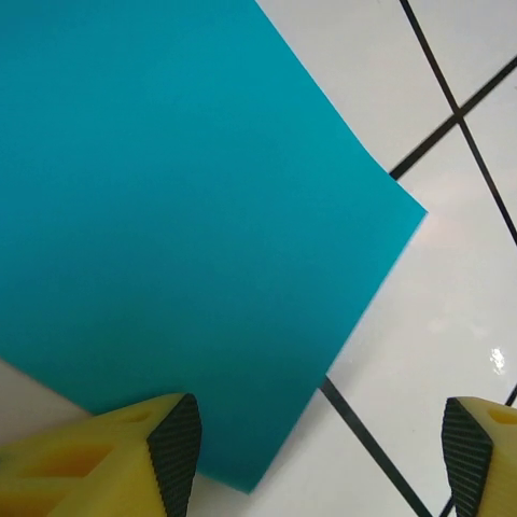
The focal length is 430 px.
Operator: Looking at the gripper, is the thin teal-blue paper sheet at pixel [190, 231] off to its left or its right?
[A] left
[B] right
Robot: A
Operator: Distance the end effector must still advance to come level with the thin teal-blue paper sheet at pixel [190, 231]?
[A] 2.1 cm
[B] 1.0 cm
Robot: A
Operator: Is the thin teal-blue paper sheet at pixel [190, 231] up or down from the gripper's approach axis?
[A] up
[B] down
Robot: A
